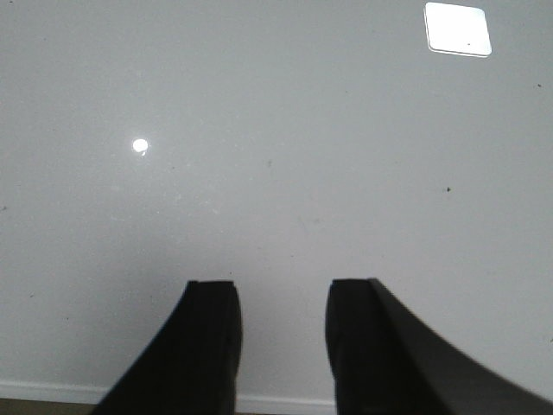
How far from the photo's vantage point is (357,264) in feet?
1.052

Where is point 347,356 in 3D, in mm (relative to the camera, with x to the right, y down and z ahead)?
(14, 30, 80)

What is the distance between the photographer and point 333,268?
1.044ft

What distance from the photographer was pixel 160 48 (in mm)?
392

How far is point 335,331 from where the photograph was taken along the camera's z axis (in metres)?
0.091

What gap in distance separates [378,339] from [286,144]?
0.944 ft

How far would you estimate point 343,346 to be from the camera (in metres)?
0.083

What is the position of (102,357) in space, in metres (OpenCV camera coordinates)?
(-0.112, 0.104, 0.279)

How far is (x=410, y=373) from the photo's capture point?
7.0 centimetres

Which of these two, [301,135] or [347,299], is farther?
[301,135]

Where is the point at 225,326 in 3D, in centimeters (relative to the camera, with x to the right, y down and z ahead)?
(-1.0, 2.6, 8.5)

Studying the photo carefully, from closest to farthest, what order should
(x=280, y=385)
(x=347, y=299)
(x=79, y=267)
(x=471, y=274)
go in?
(x=347, y=299) < (x=280, y=385) < (x=79, y=267) < (x=471, y=274)

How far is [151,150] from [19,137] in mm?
103

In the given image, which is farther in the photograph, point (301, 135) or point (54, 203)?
point (301, 135)

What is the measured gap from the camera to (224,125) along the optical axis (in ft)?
1.190

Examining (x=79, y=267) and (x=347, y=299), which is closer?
(x=347, y=299)

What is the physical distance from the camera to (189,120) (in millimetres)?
362

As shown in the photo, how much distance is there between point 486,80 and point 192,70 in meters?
0.278

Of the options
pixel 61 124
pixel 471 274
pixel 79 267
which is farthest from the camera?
pixel 61 124

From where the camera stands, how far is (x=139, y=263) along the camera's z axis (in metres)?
0.307

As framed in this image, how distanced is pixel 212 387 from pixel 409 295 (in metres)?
0.271

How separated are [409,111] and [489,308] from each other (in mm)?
179

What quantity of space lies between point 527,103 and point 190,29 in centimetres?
32.5
